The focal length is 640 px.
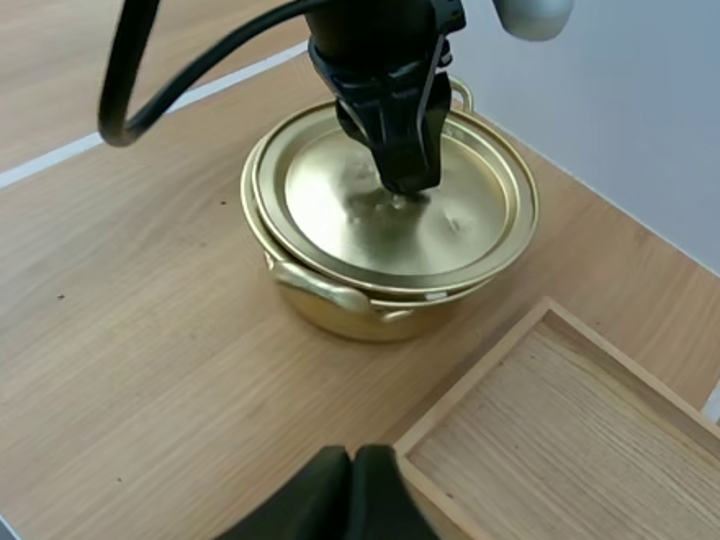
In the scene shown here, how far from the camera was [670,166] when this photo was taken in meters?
0.46

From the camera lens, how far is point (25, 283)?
401 millimetres

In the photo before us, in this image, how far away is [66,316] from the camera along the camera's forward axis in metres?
0.39

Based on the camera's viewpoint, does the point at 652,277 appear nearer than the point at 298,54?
Yes

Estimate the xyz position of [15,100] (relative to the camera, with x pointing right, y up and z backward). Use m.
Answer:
(-0.253, 0.125, -0.504)

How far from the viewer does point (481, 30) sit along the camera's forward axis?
519mm

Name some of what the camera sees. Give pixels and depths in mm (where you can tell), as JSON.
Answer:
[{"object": "gold pot", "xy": [329, 305]}, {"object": "shallow wooden tray", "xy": [653, 511], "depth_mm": 335}, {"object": "lid", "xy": [465, 205], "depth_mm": 384}]

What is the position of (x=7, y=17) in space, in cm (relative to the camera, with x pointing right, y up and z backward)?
(-28.9, 20.9, -56.8)

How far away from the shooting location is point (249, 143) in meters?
0.50

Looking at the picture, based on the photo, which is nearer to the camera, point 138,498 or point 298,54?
point 138,498

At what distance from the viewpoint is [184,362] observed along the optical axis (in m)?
0.38

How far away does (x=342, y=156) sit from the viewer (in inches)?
15.48

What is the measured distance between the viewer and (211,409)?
360mm

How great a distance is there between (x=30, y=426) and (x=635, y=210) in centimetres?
44.4

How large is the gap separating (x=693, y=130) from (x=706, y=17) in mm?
77

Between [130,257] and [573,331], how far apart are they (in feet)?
0.94

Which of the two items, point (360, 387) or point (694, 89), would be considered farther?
point (694, 89)

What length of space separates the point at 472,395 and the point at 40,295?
263mm
